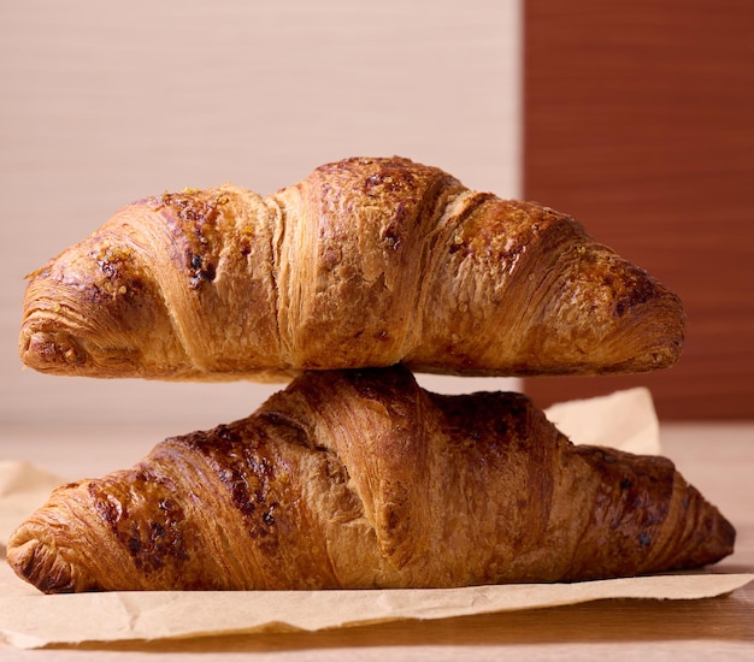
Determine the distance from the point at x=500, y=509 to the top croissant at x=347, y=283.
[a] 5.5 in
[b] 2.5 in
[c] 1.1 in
b
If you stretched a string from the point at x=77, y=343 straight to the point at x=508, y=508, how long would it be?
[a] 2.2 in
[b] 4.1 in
b
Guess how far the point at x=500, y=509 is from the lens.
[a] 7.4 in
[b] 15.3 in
b
